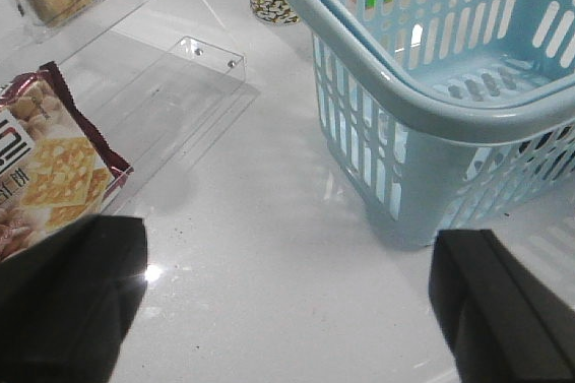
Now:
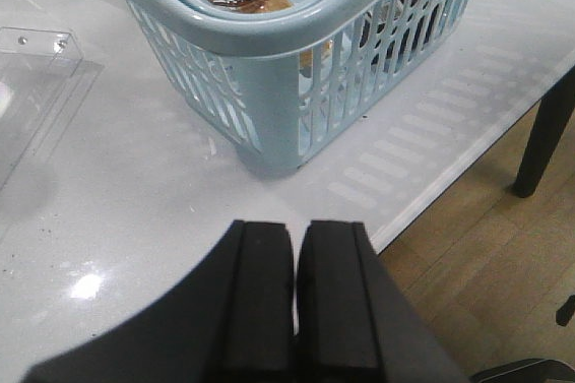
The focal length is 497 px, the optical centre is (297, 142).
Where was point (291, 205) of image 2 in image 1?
[411, 283]
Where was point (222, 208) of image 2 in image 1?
[343, 263]
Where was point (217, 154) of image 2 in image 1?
[346, 207]
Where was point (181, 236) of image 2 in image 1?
[296, 277]
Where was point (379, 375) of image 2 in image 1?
on the gripper
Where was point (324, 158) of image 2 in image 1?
hidden
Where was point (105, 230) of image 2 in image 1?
[229, 247]
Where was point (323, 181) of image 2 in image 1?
hidden
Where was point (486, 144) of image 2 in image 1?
out of view
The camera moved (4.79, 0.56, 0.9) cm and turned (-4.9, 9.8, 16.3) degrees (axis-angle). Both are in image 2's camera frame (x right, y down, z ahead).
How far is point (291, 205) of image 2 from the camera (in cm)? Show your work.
Same point in image 1: (411, 283)
Lens distortion: small
Corrected for the turn = (411, 283) rotated by (4.9, -9.8, -16.3) degrees = (351, 211)
Shift in x = 351 − 291 = 60 px
Pixels from centre = 351 − 297 = 54 px
Depth = (focal length × move right − pixels from centre × move ahead) / shift = (497 × 4.79 − 54 × 0.9) / 60 = (2380.63 − 48.6) / 60 = 2332.03 / 60 = 38.9 cm
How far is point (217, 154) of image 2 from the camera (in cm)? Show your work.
Same point in image 1: (346, 207)
Lens distortion: small
Corrected for the turn = (346, 207) rotated by (4.9, -9.8, -16.3) degrees = (272, 160)
Shift in x = 272 − 217 = 55 px
Pixels from centre = 272 − 297 = -25 px
Depth = (focal length × move right − pixels from centre × move ahead) / shift = (497 × 4.79 − (-25) × 0.9) / 55 = (2380.63 − (-22.5)) / 55 = 2403.13 / 55 = 43.7 cm
